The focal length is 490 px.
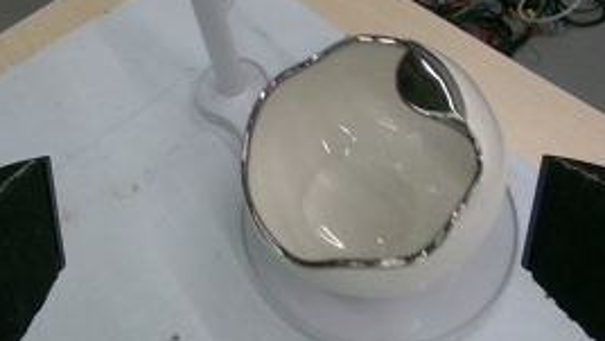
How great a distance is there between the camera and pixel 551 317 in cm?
29.1

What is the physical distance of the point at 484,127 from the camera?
22.6cm

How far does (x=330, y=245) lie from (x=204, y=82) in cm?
16.5

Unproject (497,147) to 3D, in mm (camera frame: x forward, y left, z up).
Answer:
(231, -86, 10)

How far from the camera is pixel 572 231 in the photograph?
8.9 cm

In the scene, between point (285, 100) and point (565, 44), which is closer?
point (285, 100)

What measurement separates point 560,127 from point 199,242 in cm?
26.9

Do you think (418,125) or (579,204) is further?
(418,125)

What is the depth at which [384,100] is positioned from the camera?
0.29m

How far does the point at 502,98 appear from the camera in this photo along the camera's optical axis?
0.39 m

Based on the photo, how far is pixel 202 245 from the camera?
1.067 ft

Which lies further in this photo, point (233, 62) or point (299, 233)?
point (233, 62)

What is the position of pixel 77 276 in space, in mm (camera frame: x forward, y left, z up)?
(319, 153, -73)

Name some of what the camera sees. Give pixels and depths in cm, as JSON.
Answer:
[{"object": "egg-shaped bowl", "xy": [364, 190], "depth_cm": 32.1}]

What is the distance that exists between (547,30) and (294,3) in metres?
1.04

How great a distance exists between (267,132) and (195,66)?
15.5 centimetres

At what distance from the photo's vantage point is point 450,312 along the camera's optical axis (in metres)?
0.28

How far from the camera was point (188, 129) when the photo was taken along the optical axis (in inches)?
14.73
